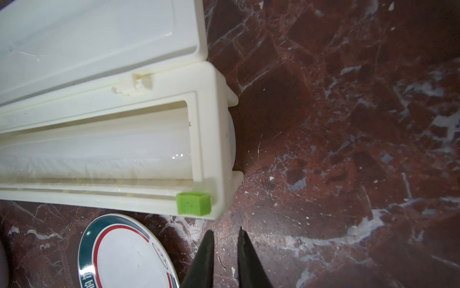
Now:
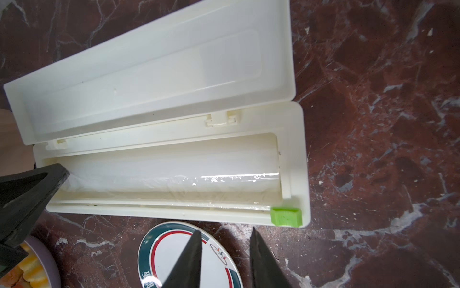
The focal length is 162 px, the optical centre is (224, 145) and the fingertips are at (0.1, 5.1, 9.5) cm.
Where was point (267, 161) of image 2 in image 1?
[180, 136]
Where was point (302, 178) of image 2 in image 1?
[215, 156]
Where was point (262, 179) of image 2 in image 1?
[179, 159]
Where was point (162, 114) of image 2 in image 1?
[81, 83]
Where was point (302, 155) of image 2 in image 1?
[214, 126]
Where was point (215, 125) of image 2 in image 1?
[124, 91]
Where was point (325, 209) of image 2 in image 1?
[275, 211]
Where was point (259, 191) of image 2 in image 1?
[178, 174]
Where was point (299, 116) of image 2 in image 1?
[212, 78]
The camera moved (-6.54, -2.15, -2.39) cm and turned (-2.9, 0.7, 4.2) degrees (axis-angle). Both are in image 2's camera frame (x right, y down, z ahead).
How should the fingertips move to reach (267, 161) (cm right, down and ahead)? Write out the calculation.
Match in image 1: (180, 136)
Lens distortion: small
With the camera's turn undone = (180, 136) rotated by (2.9, -0.7, -4.2) degrees = (177, 131)
Shift in x = 177 - 267 = -90 px
Pixels from centre = 177 - 224 = -47 px
Depth = (focal length * move right - pixels from centre * move ahead) / shift = (162 * (-6.54) - (-47) * (-2.39)) / (-90) = (-1059.48 - 112.33) / (-90) = -1171.81 / (-90) = 13.0 cm
Right of the camera = (x - centre x) * depth / focal length = (267 - 224) * 13.0 / 162 = 3.5 cm
Down from the camera = (y - centre y) * depth / focal length = (161 - 145) * 13.0 / 162 = 1.3 cm
Offset = (right, down, depth) - fingertips = (3.5, 1.3, 13.0) - (0.1, 5.1, 9.5) = (3.4, -3.8, 3.5) cm
Between the fingers? no
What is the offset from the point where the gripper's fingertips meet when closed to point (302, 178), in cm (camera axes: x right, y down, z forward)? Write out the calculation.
Match in image 1: (215, 156)
Lens distortion: small
With the camera's turn undone = (215, 156) rotated by (2.9, -0.7, -4.2) degrees = (214, 148)
Shift in x = 214 - 302 = -88 px
Pixels from centre = 214 - 224 = -10 px
Depth = (focal length * move right - pixels from centre * move ahead) / shift = (162 * (-6.54) - (-10) * (-2.39)) / (-88) = (-1059.48 - 23.9) / (-88) = -1083.38 / (-88) = 12.3 cm
Right of the camera = (x - centre x) * depth / focal length = (302 - 224) * 12.3 / 162 = 5.9 cm
Down from the camera = (y - centre y) * depth / focal length = (178 - 145) * 12.3 / 162 = 2.5 cm
Offset = (right, down, depth) - fingertips = (5.9, 2.5, 12.3) - (0.1, 5.1, 9.5) = (5.8, -2.6, 2.8) cm
Between the fingers? no
